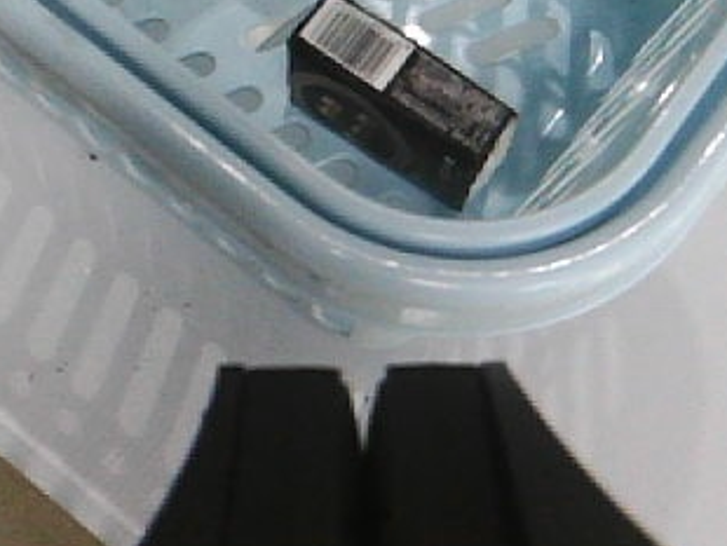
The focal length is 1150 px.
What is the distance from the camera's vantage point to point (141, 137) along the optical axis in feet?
0.694

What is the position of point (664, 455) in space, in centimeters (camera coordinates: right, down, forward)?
(9.8, 5.9, 39.0)

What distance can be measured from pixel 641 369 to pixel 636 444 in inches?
0.98

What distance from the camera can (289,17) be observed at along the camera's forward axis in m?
0.417

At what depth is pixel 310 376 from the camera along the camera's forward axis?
0.111 m

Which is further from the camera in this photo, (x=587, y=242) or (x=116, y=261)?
(x=116, y=261)

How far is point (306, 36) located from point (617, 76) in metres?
0.129

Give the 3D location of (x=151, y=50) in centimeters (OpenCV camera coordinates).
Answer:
(-4.0, -4.2, 21.3)

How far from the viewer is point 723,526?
38.5cm

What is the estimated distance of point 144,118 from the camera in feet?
0.686

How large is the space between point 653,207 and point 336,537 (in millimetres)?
137

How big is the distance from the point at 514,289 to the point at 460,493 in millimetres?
113

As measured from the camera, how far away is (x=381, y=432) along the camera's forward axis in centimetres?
10.4

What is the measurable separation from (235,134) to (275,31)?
0.708ft

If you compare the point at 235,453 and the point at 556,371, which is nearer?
the point at 235,453

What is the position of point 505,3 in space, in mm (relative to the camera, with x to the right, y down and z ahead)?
(53, -101, 427)

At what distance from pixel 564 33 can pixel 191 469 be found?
35.7 cm

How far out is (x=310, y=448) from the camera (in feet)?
0.325

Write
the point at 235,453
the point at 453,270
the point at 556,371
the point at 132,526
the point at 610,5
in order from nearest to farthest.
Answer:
the point at 235,453 < the point at 453,270 < the point at 132,526 < the point at 556,371 < the point at 610,5

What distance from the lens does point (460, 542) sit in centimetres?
8.8

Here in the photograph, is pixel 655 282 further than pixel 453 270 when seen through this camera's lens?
Yes

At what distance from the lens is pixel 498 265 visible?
204mm

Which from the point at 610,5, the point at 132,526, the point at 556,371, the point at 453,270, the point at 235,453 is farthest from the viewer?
the point at 610,5
